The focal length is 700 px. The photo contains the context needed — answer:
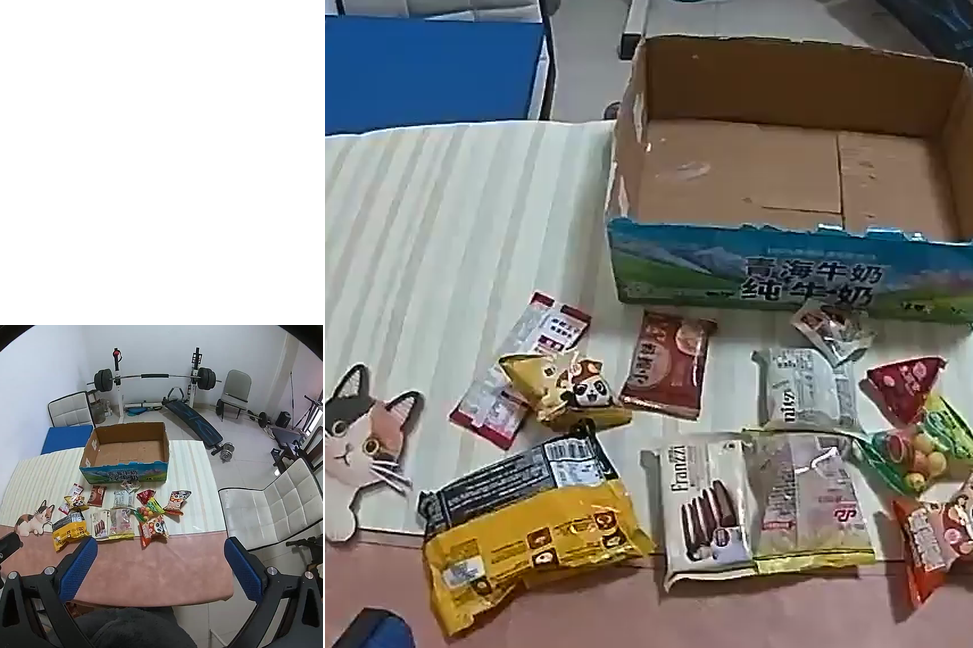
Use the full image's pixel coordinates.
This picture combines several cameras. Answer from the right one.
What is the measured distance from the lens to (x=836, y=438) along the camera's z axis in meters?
0.50

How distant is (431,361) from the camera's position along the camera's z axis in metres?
0.60

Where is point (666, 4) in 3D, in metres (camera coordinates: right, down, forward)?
(0.045, -1.150, 2.324)

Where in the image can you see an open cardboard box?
[811, 171]

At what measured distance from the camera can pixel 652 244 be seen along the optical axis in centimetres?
53.7

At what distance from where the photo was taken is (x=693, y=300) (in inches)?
23.31

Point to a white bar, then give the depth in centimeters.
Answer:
(801, 387), 52.8 centimeters

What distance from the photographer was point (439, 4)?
1295 mm

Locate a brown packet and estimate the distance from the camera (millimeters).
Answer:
(671, 365), 563 millimeters

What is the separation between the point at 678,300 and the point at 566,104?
1618mm

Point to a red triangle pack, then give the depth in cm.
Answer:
[907, 382], 52.5 cm

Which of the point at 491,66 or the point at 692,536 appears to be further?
the point at 491,66

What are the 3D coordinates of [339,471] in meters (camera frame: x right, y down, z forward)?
(-0.266, 0.119, 0.546)

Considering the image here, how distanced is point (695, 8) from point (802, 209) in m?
1.93

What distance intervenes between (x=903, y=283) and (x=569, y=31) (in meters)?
2.01

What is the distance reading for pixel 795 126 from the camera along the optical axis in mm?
732

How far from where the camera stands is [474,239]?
2.212ft

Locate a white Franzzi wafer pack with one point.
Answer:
(702,513)

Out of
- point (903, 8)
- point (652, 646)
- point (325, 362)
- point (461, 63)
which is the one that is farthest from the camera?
point (903, 8)

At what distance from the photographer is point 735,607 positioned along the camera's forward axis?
461mm

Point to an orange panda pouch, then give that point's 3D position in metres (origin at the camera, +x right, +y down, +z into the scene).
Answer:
(953, 536), at (0.211, 0.145, 0.438)

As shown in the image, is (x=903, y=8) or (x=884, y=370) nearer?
(x=884, y=370)

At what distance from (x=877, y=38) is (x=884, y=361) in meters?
2.04
